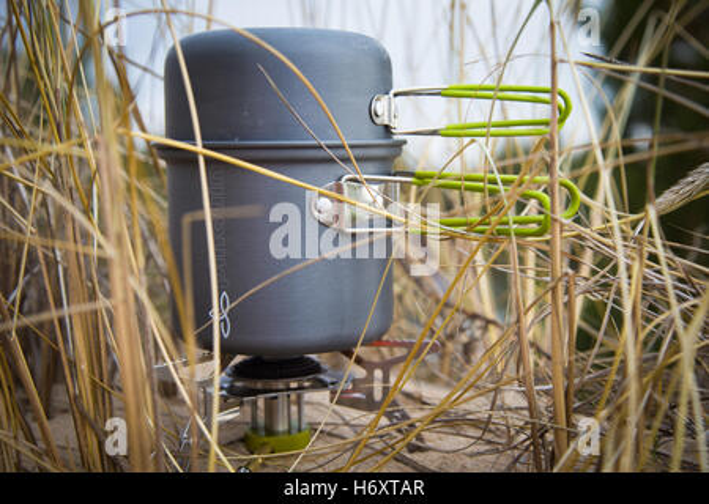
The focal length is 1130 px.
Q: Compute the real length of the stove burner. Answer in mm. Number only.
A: 55
